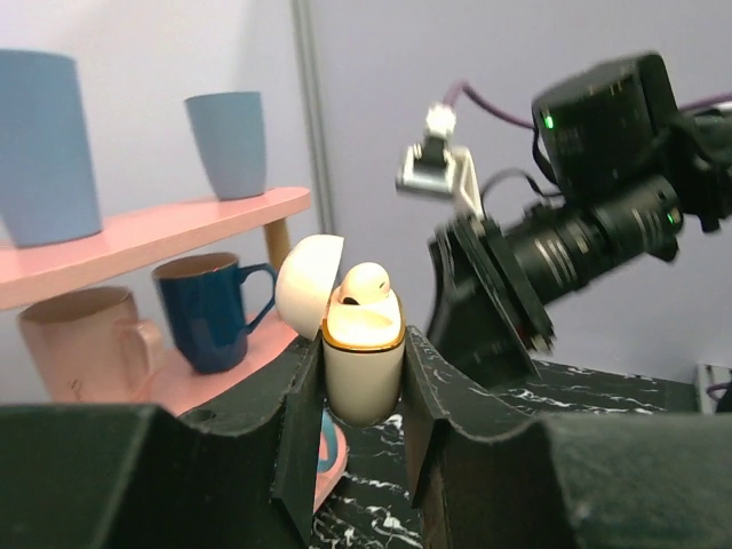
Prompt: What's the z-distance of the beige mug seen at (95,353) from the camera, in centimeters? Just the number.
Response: 34

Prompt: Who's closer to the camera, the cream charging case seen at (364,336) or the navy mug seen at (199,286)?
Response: cream charging case

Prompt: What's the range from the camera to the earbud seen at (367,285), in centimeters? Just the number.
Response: 13

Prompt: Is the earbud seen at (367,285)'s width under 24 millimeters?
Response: yep

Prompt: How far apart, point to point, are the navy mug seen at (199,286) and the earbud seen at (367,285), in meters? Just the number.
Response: 0.34

